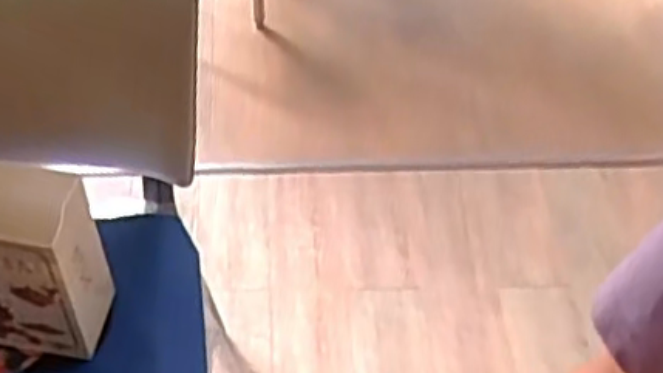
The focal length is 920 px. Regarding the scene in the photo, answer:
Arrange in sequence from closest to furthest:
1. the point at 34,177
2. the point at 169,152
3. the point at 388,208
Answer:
1. the point at 34,177
2. the point at 169,152
3. the point at 388,208

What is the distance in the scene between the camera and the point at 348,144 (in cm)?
207.7

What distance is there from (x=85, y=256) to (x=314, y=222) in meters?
0.78

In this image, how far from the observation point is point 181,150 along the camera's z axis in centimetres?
114.7

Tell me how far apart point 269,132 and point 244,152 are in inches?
2.76

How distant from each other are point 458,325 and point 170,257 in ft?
2.26

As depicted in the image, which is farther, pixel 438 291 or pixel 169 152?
pixel 438 291

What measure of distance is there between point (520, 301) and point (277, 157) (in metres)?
0.65

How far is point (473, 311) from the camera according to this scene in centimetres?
167.1

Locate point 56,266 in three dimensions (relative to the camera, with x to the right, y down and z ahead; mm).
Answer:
(-280, 82, 913)

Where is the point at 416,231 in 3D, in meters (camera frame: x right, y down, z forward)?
(0.160, 0.086, 1.763)

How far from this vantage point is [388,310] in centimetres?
163.5

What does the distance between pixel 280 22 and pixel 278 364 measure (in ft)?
2.81

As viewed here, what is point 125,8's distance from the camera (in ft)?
3.31

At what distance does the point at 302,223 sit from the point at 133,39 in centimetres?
76.7

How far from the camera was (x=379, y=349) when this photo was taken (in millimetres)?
1594

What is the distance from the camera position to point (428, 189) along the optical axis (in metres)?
1.80

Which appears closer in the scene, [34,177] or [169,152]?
[34,177]

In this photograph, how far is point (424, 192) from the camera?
1.80m

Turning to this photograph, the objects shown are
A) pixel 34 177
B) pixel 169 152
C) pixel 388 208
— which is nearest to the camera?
pixel 34 177

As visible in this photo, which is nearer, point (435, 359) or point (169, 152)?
point (169, 152)

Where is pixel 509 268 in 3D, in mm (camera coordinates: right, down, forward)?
(326, 152, 1720)

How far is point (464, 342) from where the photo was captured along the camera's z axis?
162.1 cm
